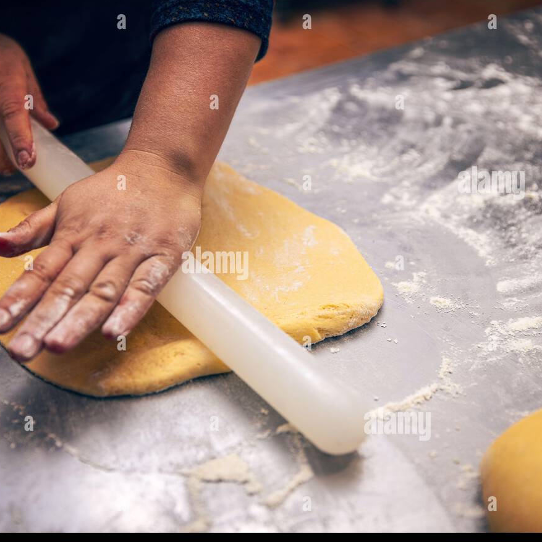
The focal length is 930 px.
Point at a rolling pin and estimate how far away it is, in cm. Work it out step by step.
Pixel: (234, 330)
Edges: (3, 128), (359, 443)
Span in the image = √((359 − 3)² + (443 − 128)²) = 475 px
Actual span ≈ 35.9 cm
Distance from the camera = focal length × actual span / span in the image = 930 × 35.9 / 475 = 70.3 cm
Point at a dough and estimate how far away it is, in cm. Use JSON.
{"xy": [274, 285], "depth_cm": 80.8}
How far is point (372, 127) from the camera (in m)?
1.072
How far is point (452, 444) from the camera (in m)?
0.697
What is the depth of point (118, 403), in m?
0.716
